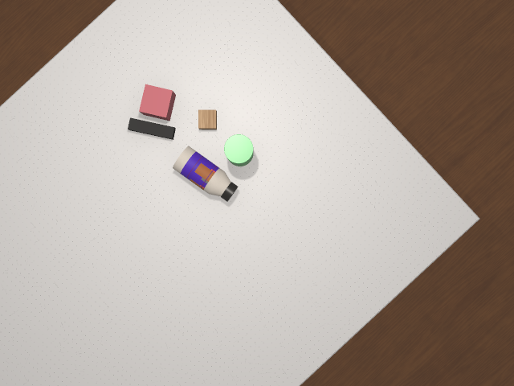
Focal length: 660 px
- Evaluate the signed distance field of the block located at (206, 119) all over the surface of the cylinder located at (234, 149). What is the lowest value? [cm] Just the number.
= 3.1
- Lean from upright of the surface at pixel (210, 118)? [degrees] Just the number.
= 90
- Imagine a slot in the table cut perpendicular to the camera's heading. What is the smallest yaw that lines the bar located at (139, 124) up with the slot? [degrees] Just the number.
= 12
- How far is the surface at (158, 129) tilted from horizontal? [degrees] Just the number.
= 0
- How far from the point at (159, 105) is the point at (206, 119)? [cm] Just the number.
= 7.8
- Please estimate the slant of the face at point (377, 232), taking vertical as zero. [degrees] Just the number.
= 90
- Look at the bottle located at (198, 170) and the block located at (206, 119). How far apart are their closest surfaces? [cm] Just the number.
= 3.2
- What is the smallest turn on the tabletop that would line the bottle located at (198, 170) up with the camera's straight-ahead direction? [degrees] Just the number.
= 54
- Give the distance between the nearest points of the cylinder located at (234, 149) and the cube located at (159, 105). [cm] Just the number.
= 10.3
